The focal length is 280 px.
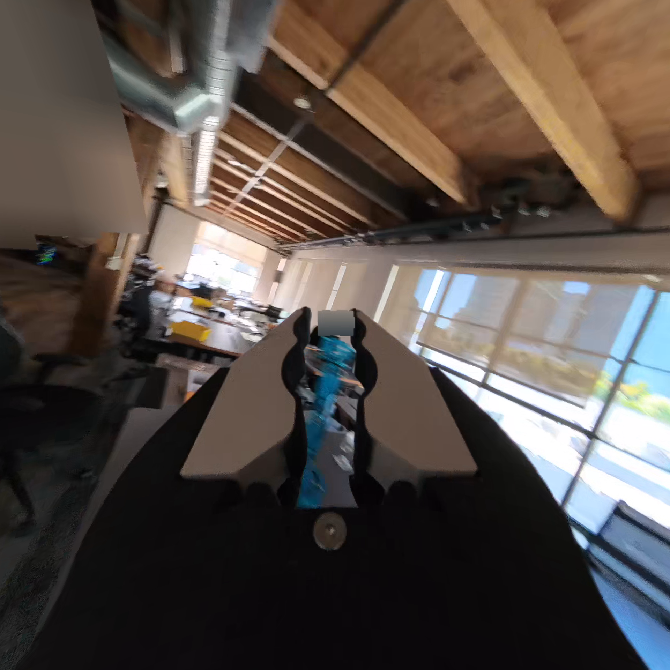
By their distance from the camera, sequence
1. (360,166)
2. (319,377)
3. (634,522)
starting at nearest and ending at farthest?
1. (319,377)
2. (634,522)
3. (360,166)

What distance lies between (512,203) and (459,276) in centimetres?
169.6

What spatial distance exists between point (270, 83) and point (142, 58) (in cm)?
118.8

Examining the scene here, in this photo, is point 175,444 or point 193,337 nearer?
point 175,444

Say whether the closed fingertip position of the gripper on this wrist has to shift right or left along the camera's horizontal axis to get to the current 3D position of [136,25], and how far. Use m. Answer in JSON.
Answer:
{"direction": "left", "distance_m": 1.390}

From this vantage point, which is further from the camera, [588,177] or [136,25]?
[588,177]

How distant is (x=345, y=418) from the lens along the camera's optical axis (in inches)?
95.46

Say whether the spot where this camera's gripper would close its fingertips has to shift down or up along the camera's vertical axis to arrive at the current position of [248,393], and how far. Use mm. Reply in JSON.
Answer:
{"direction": "down", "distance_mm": 31}

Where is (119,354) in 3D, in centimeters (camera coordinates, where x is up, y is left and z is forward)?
(-23.7, 268.4, 349.6)

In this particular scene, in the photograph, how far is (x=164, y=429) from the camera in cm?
7.3

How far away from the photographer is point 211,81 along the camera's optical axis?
2141mm

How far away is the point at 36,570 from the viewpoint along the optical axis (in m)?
1.16

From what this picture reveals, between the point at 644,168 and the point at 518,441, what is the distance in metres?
2.86

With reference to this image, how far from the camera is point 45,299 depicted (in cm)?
437.1

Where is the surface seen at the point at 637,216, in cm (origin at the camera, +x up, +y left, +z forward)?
(112.1, -286.4, 266.0)

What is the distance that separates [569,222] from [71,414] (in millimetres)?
4575

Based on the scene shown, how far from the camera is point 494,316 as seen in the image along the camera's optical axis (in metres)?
3.92

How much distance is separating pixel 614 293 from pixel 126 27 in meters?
4.81

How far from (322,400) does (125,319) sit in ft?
15.39

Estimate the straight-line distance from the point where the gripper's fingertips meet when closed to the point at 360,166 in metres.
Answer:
4.16

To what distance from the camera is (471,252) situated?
4.15 metres

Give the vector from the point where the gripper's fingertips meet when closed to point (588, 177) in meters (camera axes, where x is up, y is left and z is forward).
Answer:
(1.260, -2.049, 2.114)

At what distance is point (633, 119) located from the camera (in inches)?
79.28

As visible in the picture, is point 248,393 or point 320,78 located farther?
point 320,78

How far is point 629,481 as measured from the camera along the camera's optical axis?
2.50 metres

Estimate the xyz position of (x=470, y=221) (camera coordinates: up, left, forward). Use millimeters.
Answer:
(1367, -1636, 3383)

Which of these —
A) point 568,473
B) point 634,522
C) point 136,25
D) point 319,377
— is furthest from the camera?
point 568,473
